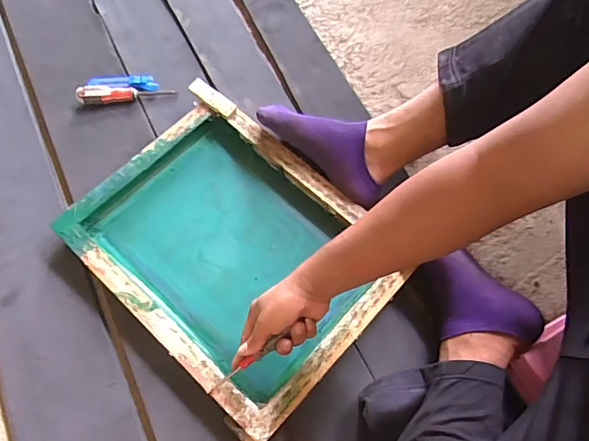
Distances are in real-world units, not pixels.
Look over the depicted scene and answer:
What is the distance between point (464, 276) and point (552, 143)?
11.25 inches

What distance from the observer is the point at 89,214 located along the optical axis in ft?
2.179

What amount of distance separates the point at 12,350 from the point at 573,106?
2.444 ft

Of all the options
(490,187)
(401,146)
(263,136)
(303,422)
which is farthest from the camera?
(263,136)

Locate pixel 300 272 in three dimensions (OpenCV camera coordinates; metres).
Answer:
(0.007, 0.063, 0.517)

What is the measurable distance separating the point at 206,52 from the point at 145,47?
4.91 inches

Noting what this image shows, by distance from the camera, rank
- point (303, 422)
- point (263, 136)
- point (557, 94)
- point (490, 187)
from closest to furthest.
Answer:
point (557, 94) < point (490, 187) < point (303, 422) < point (263, 136)

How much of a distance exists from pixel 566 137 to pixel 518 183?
0.209 feet

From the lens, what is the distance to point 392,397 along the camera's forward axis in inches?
22.68

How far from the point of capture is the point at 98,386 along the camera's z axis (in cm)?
60.2

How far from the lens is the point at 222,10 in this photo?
89.7cm

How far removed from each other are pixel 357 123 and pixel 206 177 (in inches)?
10.45

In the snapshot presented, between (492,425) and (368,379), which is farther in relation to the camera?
(368,379)

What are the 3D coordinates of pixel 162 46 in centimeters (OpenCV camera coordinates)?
(-26.0, -34.2, 85.6)

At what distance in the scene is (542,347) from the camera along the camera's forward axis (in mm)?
574

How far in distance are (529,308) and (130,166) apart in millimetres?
625

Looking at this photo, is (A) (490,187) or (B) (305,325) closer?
(A) (490,187)

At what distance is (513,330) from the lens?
573mm

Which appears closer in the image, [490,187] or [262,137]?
[490,187]

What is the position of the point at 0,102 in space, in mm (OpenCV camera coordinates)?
(-547, -220, 795)

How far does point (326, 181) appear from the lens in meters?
0.700

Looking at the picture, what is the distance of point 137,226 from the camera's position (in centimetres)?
68.9

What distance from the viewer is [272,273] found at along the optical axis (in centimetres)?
67.9
